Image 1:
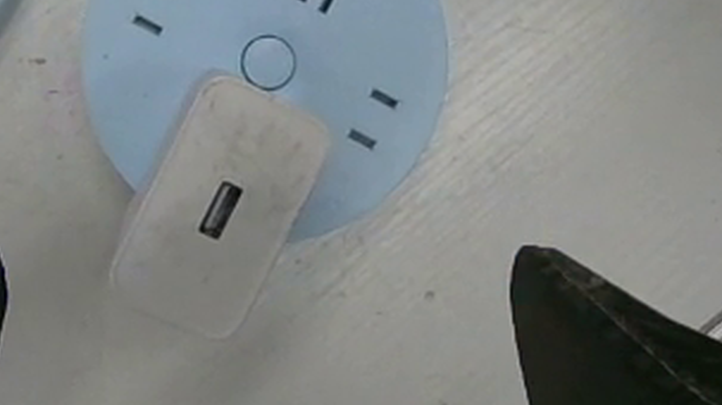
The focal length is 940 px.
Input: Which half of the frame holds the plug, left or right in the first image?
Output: Left.
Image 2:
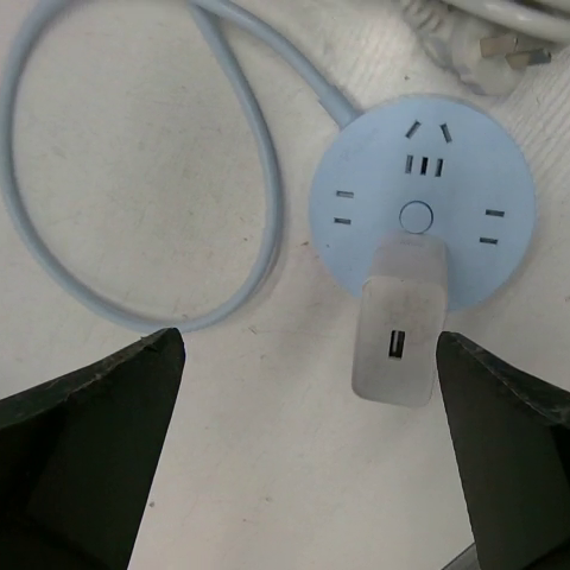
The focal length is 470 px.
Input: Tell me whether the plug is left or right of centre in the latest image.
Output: Right.
